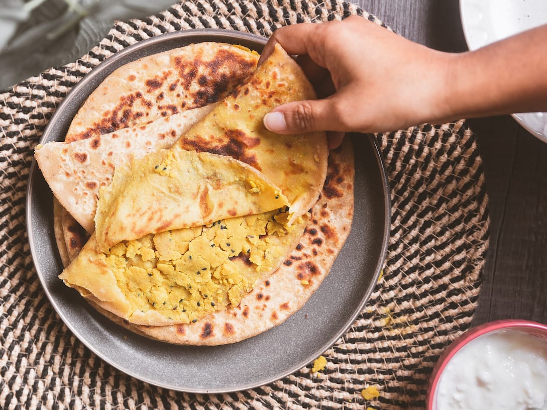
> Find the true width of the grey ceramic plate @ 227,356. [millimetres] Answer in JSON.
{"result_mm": 251}
